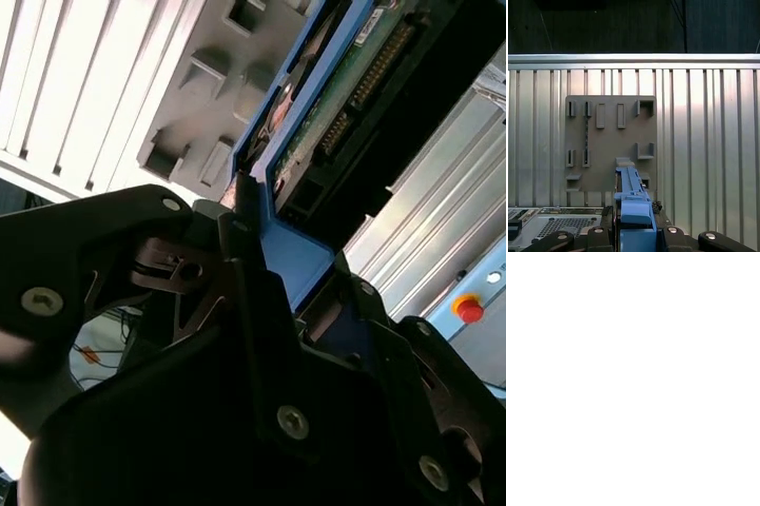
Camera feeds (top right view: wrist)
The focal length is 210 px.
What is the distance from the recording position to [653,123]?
1.575 ft

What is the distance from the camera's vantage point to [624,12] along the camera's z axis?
4.345 feet

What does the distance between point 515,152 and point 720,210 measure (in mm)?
493

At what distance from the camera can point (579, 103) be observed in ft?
1.517

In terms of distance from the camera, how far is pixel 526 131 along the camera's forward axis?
460mm

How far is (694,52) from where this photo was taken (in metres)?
1.349

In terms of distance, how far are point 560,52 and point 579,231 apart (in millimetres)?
1202

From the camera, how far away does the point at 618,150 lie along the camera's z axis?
46.7 centimetres

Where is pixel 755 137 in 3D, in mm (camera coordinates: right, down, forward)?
(281, 28, 504)

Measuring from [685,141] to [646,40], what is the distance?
40.01 inches

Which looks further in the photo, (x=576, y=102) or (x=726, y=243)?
(x=576, y=102)

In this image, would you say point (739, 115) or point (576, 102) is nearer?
point (576, 102)

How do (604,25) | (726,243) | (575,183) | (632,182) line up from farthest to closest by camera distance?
(604,25) > (575,183) > (632,182) > (726,243)

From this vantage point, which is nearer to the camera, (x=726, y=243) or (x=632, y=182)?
(x=726, y=243)

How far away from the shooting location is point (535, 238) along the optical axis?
0.315 metres

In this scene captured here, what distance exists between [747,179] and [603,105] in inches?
14.72

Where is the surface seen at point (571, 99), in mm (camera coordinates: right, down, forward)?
(-142, -60, 462)

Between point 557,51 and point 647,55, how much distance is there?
100.0cm

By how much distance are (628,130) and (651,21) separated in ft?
3.616

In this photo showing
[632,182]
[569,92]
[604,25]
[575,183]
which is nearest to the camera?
[632,182]

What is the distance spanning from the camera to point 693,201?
48.8cm

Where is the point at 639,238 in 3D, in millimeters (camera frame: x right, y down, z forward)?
(3, 64, 117)

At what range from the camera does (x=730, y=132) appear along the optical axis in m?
0.500
